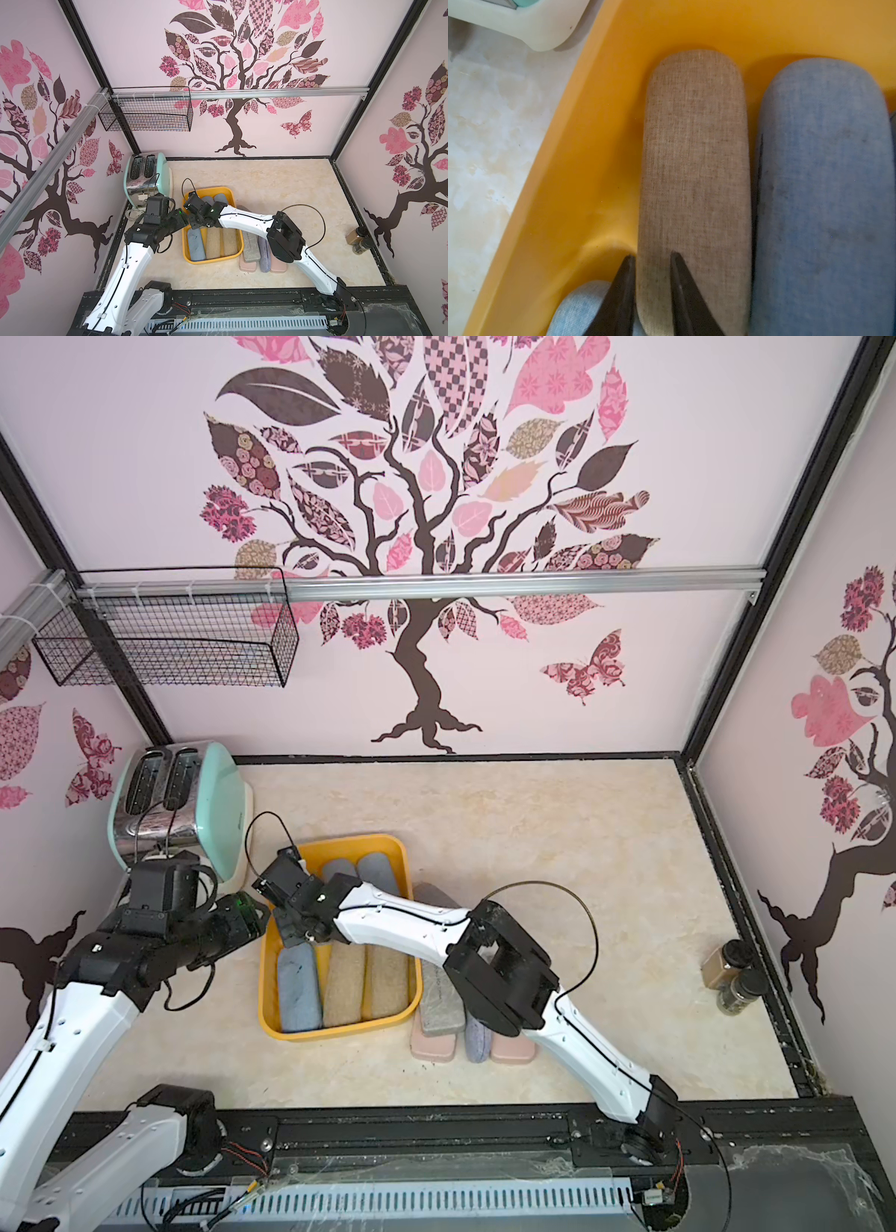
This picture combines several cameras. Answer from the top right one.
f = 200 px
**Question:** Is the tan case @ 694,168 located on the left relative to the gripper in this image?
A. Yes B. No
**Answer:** B.

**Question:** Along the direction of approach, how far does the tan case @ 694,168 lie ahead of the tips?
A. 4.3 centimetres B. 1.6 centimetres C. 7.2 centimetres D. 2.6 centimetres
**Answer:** D.

